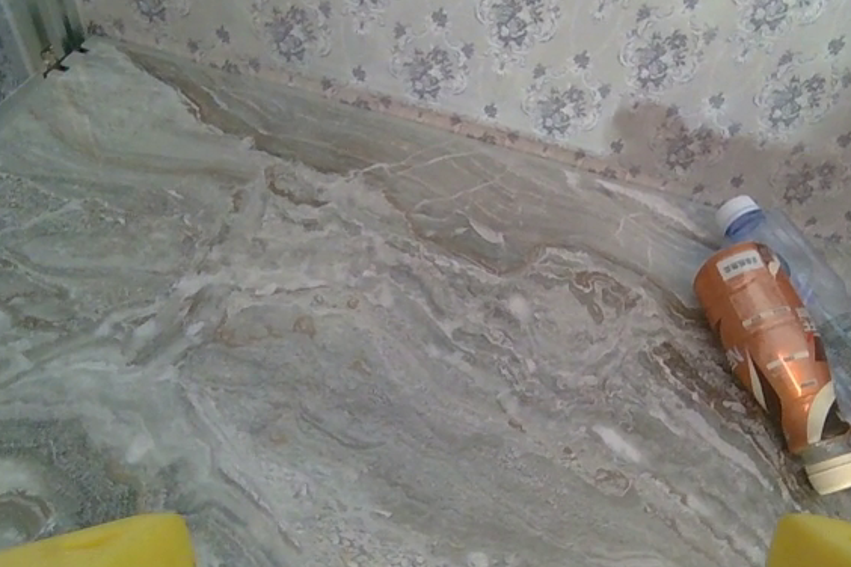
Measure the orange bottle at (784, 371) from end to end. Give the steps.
True size ~ 16.4 cm
Opposite edges: (725, 249), (842, 489)
Size in pixels = sqrt((842 - 725)**2 + (489 - 249)**2) = 267 px
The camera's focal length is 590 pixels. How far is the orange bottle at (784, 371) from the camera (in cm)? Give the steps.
Depth = focal length * true size / size in pixels = 590 * 16.4 / 267 = 36.2 cm
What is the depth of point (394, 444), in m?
0.324
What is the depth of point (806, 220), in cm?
55.6
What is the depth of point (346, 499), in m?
0.299
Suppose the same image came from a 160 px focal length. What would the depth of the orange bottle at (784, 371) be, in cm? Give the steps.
Depth = focal length * true size / size in pixels = 160 * 16.4 / 267 = 9.8 cm
